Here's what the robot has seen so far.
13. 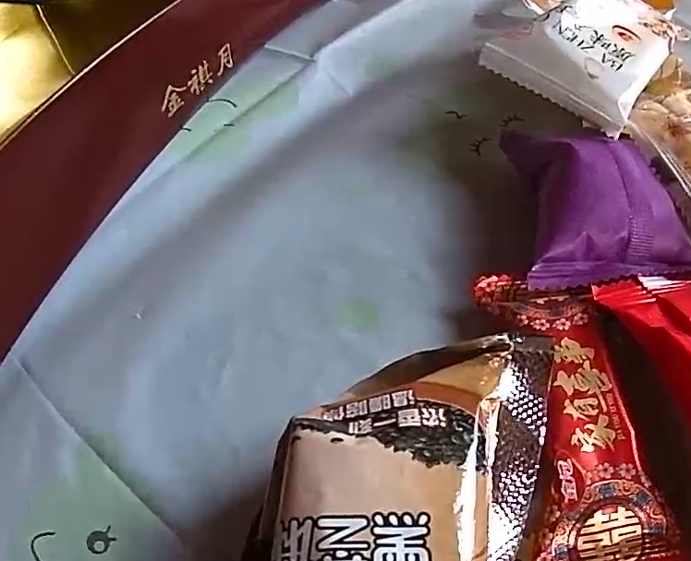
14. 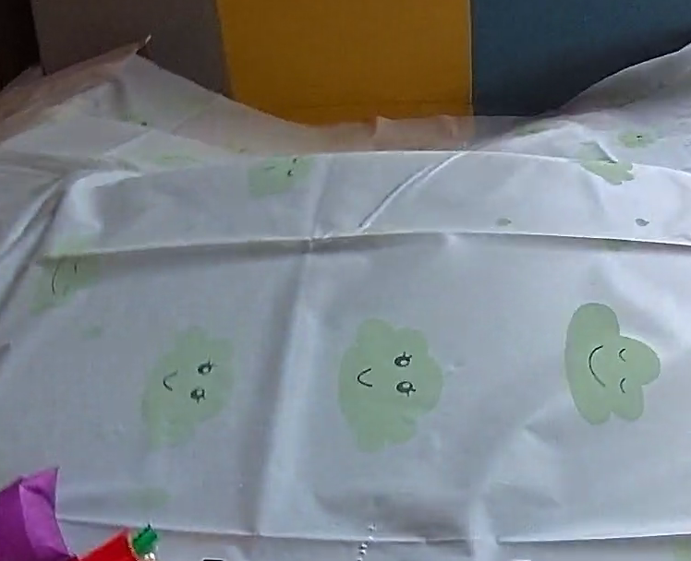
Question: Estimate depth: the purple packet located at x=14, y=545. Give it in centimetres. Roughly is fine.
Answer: 17

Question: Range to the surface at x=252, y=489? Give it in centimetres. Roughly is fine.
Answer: 21

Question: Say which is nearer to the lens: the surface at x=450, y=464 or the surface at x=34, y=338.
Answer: surface at x=450, y=464

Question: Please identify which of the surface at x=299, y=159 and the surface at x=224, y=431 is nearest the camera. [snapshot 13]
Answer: surface at x=224, y=431

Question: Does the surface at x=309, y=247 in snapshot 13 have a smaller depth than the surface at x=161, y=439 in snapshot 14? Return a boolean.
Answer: True

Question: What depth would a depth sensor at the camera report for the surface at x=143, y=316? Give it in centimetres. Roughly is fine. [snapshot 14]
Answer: 29

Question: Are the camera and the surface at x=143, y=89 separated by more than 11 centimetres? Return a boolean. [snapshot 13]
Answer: True

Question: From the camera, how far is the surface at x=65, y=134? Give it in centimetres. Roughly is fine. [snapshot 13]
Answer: 16

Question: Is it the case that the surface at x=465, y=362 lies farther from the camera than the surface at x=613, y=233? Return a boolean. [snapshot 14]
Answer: False

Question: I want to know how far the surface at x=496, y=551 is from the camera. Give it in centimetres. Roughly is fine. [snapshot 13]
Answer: 9

